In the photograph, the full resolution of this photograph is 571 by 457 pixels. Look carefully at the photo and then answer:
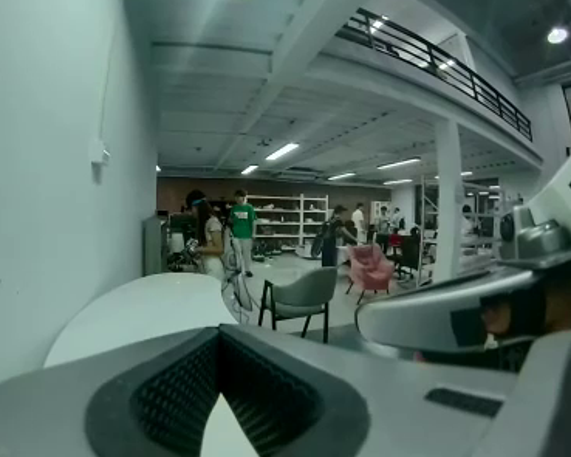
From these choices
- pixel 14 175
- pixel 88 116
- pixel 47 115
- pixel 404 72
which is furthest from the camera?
pixel 404 72

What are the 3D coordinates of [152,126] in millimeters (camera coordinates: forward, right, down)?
(1922, -1274, -1029)

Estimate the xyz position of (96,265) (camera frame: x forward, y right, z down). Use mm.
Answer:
(731, -739, 166)

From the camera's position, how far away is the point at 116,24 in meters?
0.641

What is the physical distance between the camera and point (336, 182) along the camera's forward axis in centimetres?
585.6

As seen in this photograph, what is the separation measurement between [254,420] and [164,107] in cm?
347.2

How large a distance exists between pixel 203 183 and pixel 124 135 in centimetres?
398.7

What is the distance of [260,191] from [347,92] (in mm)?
3232

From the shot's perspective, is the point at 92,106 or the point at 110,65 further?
the point at 110,65

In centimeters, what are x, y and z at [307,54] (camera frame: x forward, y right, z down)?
(164.2, 24.7, -136.6)

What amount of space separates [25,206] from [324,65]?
97.85 inches

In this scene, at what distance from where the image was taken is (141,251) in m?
1.650

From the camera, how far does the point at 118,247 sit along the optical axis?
102.1 centimetres

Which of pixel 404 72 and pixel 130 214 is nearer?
pixel 130 214

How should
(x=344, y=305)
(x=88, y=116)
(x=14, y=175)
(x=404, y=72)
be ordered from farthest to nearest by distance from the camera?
1. (x=344, y=305)
2. (x=404, y=72)
3. (x=88, y=116)
4. (x=14, y=175)

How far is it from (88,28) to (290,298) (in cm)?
172.4

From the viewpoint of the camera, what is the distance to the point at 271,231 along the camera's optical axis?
5348 mm

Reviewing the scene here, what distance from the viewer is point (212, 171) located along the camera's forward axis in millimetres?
4912

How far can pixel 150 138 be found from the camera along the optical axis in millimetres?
1890

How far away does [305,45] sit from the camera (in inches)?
60.04

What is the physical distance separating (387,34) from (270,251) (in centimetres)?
454.8

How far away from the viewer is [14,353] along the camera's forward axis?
0.237 metres

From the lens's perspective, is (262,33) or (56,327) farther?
(262,33)
